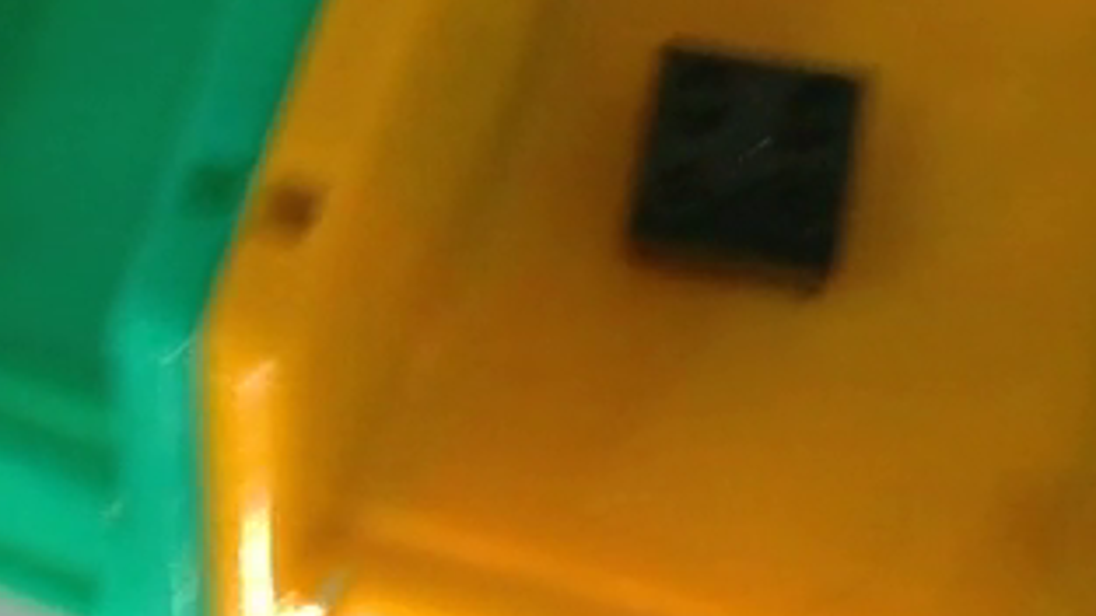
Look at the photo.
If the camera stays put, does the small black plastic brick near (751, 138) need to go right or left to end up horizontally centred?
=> Left
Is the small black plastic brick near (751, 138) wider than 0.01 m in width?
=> Yes
